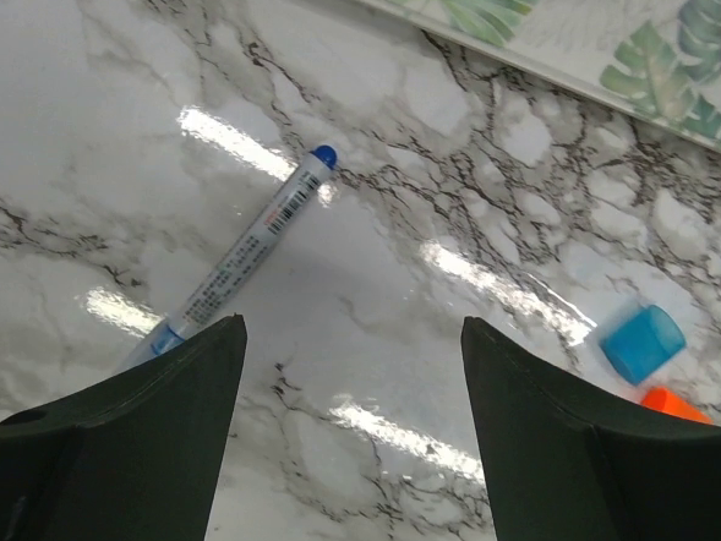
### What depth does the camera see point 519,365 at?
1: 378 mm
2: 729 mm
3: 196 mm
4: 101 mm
4: 101 mm

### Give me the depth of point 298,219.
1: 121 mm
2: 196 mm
2: 196 mm

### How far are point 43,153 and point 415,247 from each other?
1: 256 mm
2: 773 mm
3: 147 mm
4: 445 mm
3: 147 mm

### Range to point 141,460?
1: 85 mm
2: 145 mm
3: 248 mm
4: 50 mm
1: 85 mm

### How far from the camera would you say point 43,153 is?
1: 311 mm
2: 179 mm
2: 179 mm

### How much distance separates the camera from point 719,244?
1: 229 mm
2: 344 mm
1: 229 mm

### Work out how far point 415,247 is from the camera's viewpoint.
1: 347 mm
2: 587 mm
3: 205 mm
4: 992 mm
3: 205 mm

